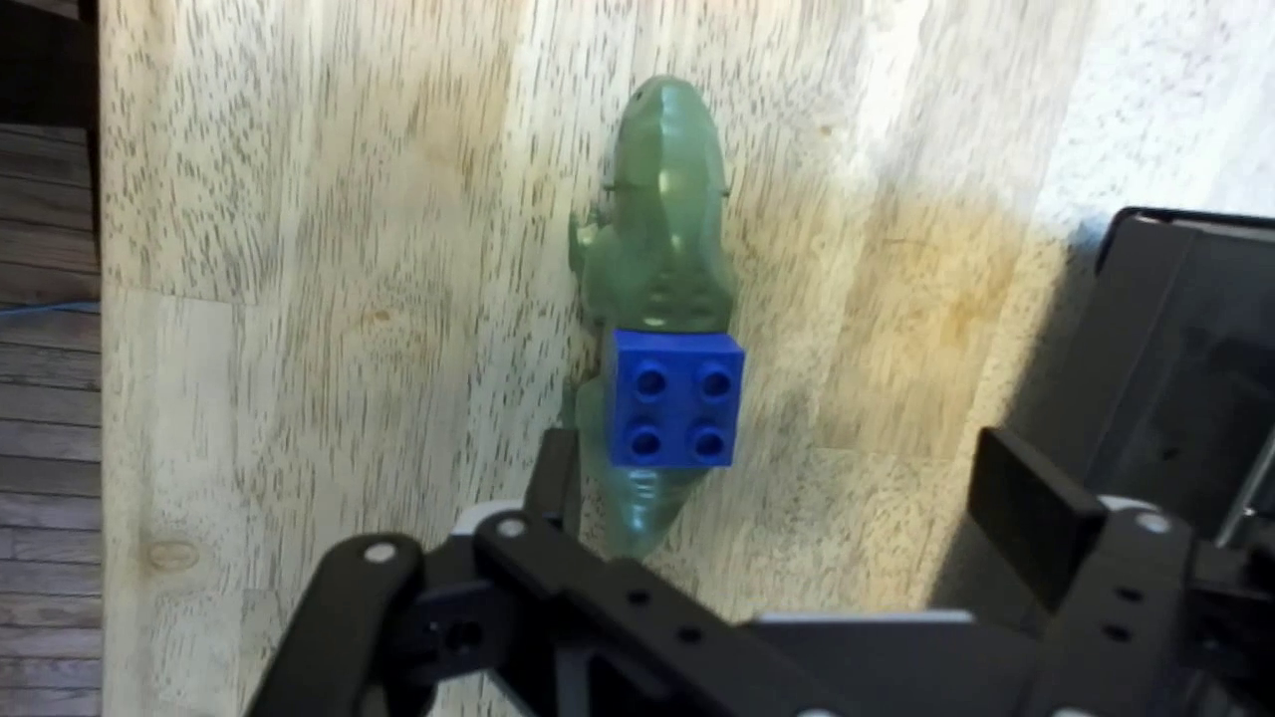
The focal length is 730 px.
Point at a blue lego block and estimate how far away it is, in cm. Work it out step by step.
Position in the image: (677, 398)
Endpoints: (672, 468), (678, 334)
Size in the image = √((678 - 672)² + (468 - 334)²) = 134 px
Real size ≈ 3.7 cm
Depth = focal length × real size / size in the image = 730 × 3.7 / 134 = 20.2 cm
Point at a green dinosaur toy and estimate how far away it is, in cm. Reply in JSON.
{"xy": [670, 200], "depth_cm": 19.4}
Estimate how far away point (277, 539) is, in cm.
24.9
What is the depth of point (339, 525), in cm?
25.2
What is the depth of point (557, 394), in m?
0.254
